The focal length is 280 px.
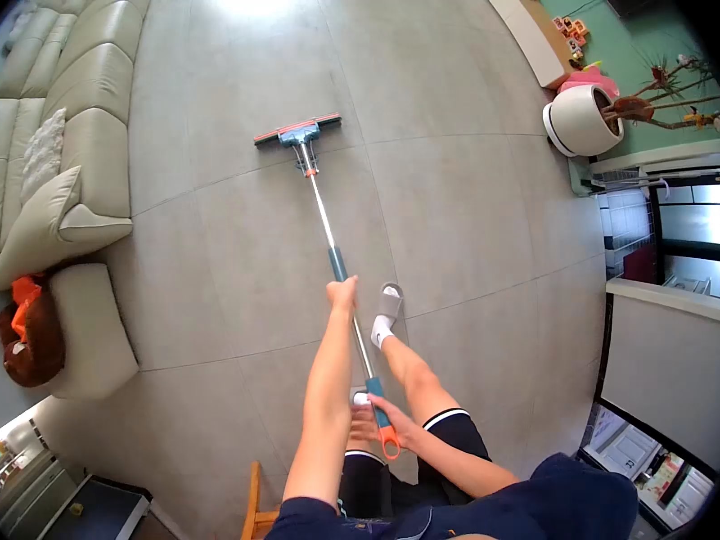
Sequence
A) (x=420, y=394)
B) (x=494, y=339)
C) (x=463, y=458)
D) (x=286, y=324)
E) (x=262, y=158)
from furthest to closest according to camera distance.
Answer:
(x=494, y=339) → (x=286, y=324) → (x=262, y=158) → (x=420, y=394) → (x=463, y=458)

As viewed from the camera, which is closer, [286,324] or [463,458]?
[463,458]

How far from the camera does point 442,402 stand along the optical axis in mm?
634

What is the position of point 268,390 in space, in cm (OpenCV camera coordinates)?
(-44.0, 58.2, 119.9)

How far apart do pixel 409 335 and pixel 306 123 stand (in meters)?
1.054

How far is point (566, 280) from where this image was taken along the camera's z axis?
133.0 cm

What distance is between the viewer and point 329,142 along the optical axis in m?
1.143

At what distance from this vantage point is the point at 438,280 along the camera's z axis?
123.0 centimetres

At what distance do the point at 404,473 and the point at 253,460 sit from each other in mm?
1131

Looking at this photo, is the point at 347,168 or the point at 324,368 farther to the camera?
the point at 347,168

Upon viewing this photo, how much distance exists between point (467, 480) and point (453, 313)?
3.171 feet

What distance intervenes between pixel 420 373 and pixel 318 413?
1.505 ft

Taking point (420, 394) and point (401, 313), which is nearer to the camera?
point (420, 394)

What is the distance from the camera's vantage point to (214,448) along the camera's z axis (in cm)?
119.3

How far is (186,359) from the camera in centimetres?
110.1

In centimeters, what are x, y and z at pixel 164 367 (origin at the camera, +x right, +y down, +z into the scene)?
(-97.7, 48.9, 107.7)

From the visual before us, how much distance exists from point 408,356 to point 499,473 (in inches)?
21.28

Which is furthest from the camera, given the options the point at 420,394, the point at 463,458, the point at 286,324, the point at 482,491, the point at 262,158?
the point at 286,324

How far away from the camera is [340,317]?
0.553 m

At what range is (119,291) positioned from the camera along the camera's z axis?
3.413 feet

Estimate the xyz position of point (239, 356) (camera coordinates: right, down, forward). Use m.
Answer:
(-0.554, 0.398, 1.154)

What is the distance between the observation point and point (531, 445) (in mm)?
1429

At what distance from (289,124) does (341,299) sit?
866 millimetres
